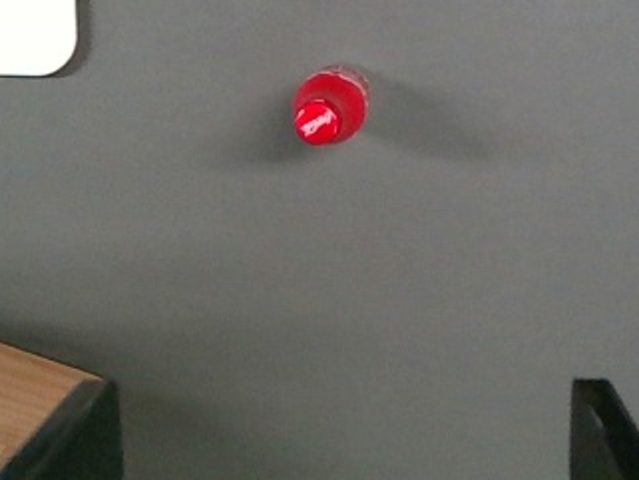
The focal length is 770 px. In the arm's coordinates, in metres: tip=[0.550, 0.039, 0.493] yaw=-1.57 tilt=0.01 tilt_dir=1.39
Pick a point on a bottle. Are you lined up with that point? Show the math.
Bottle: pixel (329, 104)
Spot straight below the gripper: (381, 118)
Offset right in the picture ≈ -0.028 m
Offset up in the picture ≈ 0.030 m
Picture right, in the arm's axes = (cos(yaw), sin(yaw)) = (cos(-1.57), sin(-1.57)) = (0.001, -1.000)
Picture up, in the arm's axes = (-sin(yaw), cos(yaw)) = (1.000, 0.001)
Move = offset right × picture right + offset up × picture up = -0.028 × (0.001, -1.000) + 0.030 × (1.000, 0.001) = (0.030, 0.028) m
Goal = tip + move = (0.550, 0.039) + (0.030, 0.028) = (0.580, 0.067) m
Length of the move = √(0.030² + 0.028²) = 0.041 m
Lined up (within 0.02 m)? 0.041 ≥ 0.02, so no
